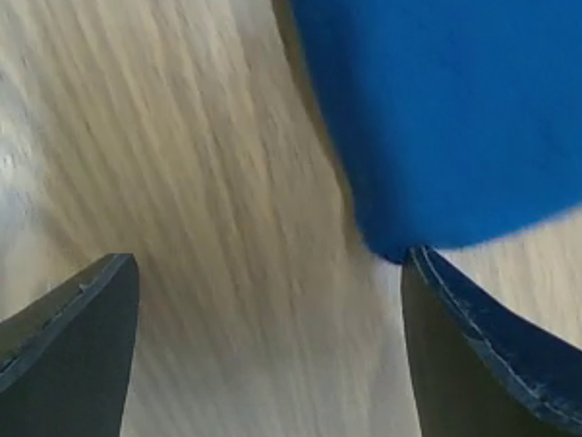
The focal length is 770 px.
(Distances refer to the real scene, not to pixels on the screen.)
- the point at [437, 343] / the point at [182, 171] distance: 7 centimeters
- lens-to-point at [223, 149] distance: 16 centimeters
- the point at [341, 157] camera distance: 16 centimeters
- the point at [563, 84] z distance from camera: 16 centimeters
